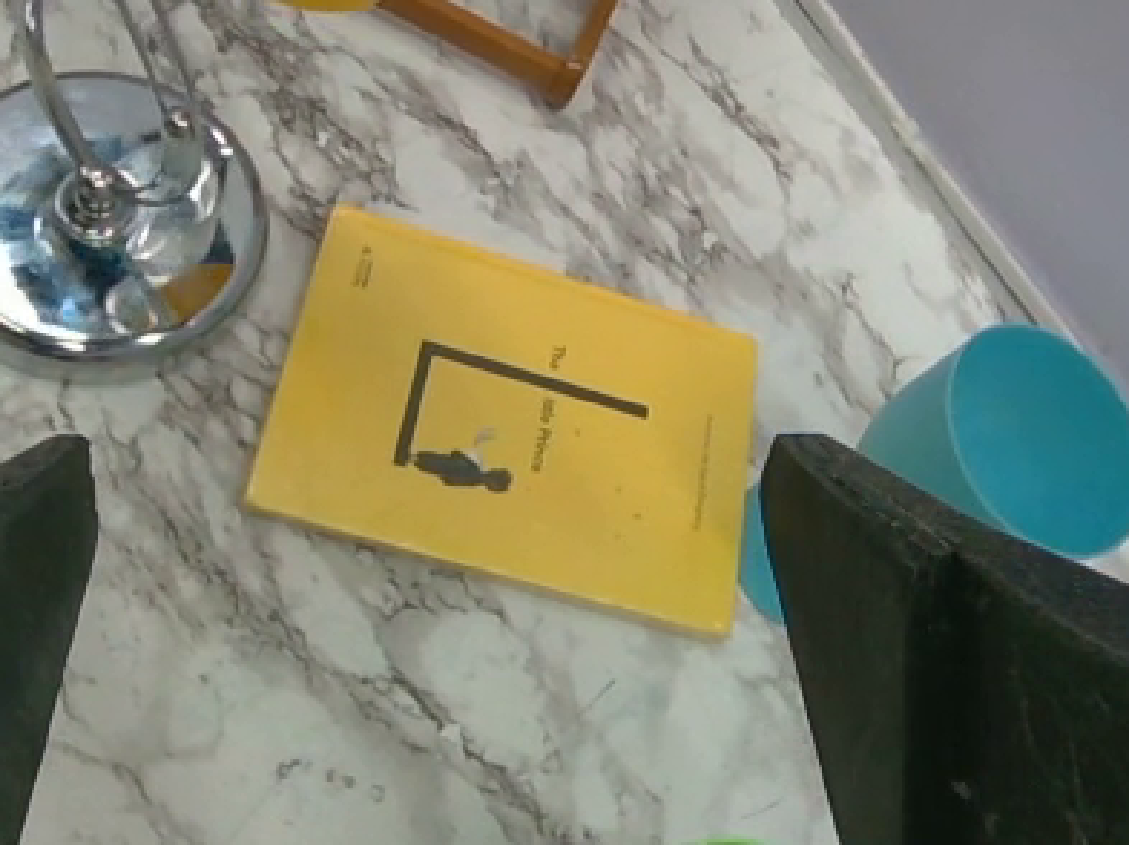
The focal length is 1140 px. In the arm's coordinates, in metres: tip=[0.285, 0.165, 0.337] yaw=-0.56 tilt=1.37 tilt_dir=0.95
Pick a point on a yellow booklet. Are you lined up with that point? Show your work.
Yellow booklet: pixel (486, 412)
Spot straight below the gripper: (214, 745)
Gap right in the picture: about 0.103 m
Gap up in the picture: about 0.138 m
Picture right, in the arm's axes = (cos(yaw), sin(yaw)) = (cos(-0.56), sin(-0.56)) = (0.847, -0.531)
Picture up, in the arm's axes = (-sin(yaw), cos(yaw)) = (0.531, 0.847)
Move = gap right * picture right + gap up * picture up = 0.103 * (0.847, -0.531) + 0.138 * (0.531, 0.847) = (0.161, 0.062) m
Target = tip + move = (0.285, 0.165) + (0.161, 0.062) = (0.446, 0.227) m
Length of the move = sqrt(0.161^2 + 0.062^2) = 0.173 m
Lined up (within 0.02 m)? 0.173 >= 0.02, so no
